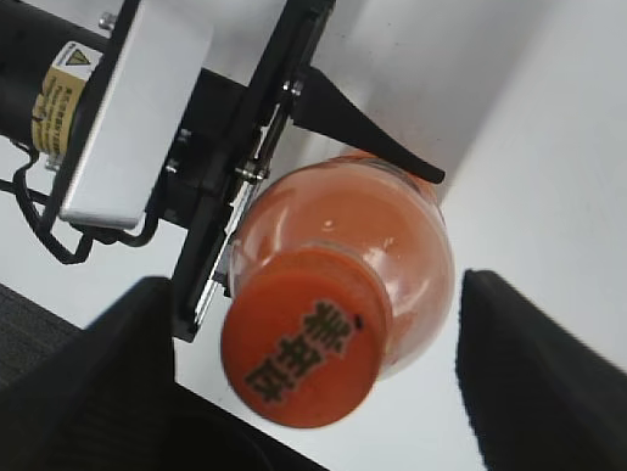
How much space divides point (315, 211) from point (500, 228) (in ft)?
0.696

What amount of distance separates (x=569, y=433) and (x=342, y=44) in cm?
28.8

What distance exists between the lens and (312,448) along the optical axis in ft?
1.216

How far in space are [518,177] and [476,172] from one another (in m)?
0.022

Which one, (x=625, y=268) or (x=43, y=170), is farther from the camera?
(x=43, y=170)

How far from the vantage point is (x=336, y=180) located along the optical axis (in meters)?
0.151

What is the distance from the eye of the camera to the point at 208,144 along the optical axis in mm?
221

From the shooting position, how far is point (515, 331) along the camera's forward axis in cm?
9.3

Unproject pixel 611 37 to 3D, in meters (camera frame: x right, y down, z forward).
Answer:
(0.152, -0.101, 0.299)

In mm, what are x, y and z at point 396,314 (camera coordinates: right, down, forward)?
(18, 17, 130)

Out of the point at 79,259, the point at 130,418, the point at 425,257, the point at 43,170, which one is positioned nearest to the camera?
the point at 130,418

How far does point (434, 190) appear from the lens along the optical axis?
330 millimetres

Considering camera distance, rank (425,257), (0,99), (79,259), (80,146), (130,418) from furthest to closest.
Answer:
(79,259)
(0,99)
(80,146)
(425,257)
(130,418)

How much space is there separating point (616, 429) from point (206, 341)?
322 mm

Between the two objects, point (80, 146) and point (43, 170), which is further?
point (43, 170)

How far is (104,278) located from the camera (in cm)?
38.0

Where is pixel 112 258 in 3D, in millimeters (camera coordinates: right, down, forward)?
(-125, 14, 377)

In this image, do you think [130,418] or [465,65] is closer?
[130,418]

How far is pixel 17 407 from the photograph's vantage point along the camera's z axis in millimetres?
78

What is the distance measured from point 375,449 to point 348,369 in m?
0.281

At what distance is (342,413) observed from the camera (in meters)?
0.105

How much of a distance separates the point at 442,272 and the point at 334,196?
0.114 ft

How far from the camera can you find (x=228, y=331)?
10.8 cm
